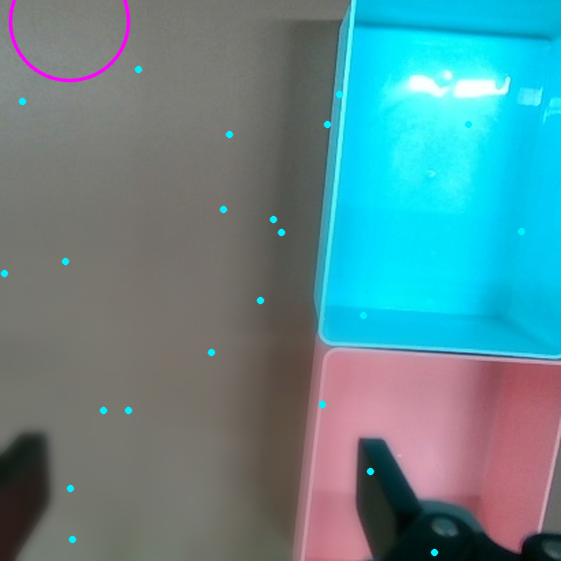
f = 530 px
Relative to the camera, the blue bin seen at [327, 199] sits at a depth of 509 millimetres.
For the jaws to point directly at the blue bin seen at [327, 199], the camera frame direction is up.
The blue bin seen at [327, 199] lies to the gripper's right.
